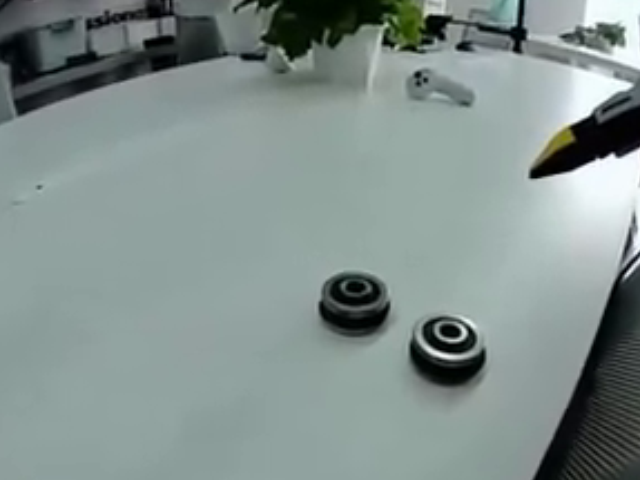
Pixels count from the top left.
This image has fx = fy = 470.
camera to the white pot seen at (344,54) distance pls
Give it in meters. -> It's 0.907 meters away.
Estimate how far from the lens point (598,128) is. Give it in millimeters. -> About 294 millimeters.
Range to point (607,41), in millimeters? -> Approximately 3568 millimeters.
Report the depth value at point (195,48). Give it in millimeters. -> The depth is 1531 millimeters.
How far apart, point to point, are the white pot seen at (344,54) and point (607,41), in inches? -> Roughly 159.6 inches in a straight line.
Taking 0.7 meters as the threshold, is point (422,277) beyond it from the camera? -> Nope.
